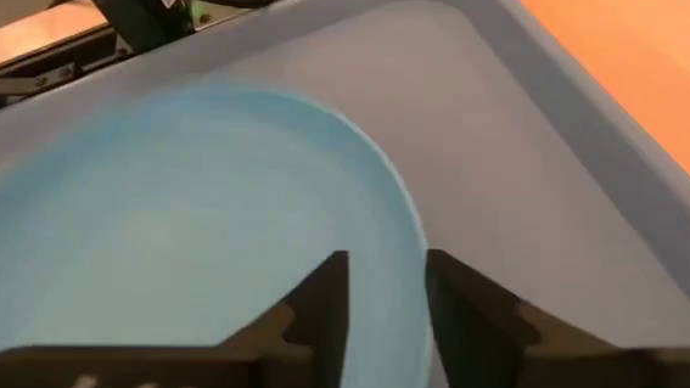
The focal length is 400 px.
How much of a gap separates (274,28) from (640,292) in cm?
28.1

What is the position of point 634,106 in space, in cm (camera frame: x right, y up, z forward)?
(15.5, 4.7, 20.7)

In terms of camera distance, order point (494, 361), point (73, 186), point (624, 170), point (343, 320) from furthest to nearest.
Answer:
1. point (73, 186)
2. point (624, 170)
3. point (343, 320)
4. point (494, 361)

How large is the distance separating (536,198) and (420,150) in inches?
2.61

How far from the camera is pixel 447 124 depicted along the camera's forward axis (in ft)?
0.757

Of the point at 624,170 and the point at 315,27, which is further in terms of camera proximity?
the point at 315,27

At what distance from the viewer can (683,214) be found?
16.6 centimetres

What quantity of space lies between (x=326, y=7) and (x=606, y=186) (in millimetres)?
226

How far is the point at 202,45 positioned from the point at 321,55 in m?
0.093

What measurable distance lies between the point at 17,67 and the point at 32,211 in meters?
0.200

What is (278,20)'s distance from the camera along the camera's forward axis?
298 millimetres

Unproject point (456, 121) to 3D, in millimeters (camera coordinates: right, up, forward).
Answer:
(66, 43, 230)

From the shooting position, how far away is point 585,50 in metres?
0.235

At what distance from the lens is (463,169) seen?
0.697ft

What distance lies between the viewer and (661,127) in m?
0.198

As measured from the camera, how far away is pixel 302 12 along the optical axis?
0.298m

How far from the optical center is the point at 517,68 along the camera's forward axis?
0.774 ft

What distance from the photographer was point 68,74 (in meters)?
0.323

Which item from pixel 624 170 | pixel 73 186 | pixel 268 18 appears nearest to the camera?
pixel 624 170

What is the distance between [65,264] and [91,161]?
0.062m

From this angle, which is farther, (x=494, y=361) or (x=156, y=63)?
(x=156, y=63)

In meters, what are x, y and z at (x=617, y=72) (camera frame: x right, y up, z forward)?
(0.155, 0.069, 0.221)

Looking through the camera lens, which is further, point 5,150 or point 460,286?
point 5,150
